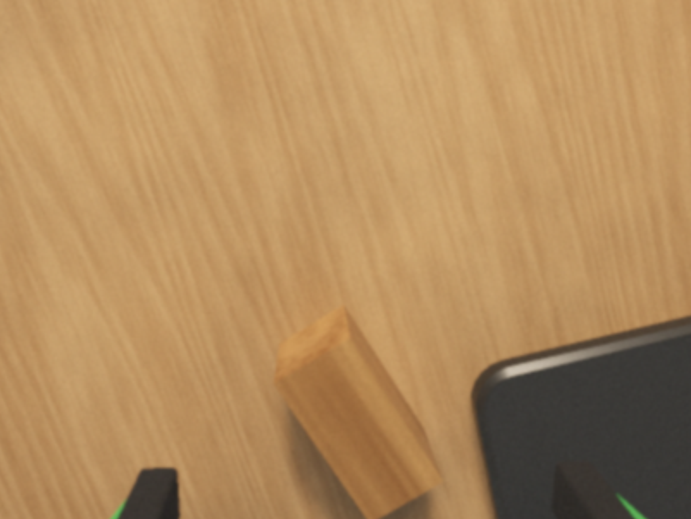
The actual distance between pixel (x=385, y=406) and pixel (x=24, y=392) is close to 9 cm.
Measured from the camera, the closer of the block located at (x=355, y=414) and pixel (x=202, y=518) is the block located at (x=355, y=414).
Going straight from the block located at (x=355, y=414) to pixel (x=80, y=461) covers 8 cm.
